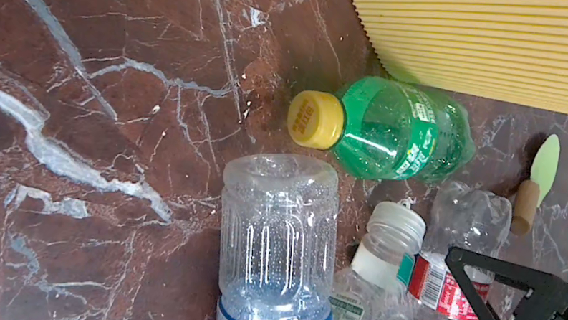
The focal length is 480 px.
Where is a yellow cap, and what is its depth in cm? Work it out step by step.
Position in the image: (314, 111)
Edge pixels: (288, 116), (344, 123)
Apparent size = √((344 - 288)² + (123 - 116)²) = 56 px
Physical size ≈ 3.2 cm
Depth = focal length · physical size / apparent size = 480 · 3.2 / 56 = 27.4 cm
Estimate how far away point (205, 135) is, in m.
0.267
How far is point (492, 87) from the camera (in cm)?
30.3
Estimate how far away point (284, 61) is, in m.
0.300
